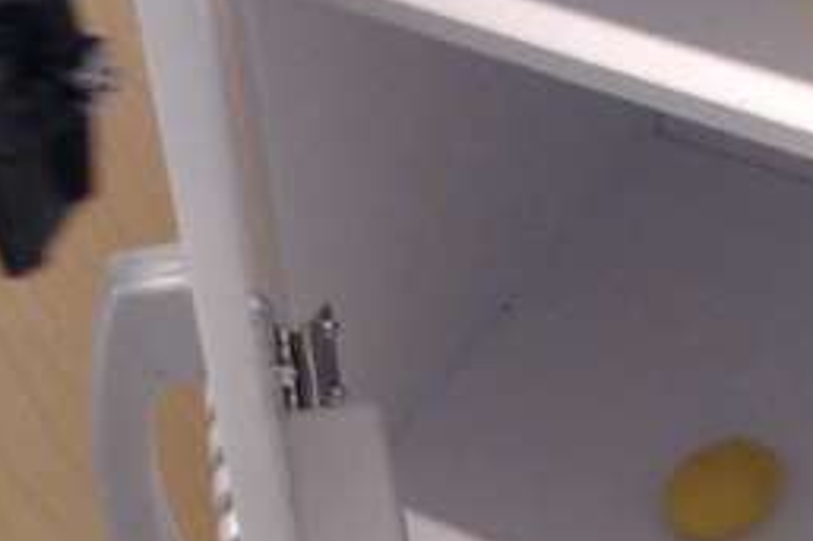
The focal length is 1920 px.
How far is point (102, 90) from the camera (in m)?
0.342
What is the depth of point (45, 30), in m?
0.328
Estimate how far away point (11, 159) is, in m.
0.340
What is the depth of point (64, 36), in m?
0.330
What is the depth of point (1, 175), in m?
0.345
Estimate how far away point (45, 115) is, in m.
0.344
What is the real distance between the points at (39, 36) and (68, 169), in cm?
4.2
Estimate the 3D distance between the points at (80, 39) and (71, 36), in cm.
0.6
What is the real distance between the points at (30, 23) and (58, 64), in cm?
0.8
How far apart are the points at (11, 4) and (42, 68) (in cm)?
1.2
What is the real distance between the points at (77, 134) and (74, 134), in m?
0.001
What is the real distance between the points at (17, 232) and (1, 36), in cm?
4.2
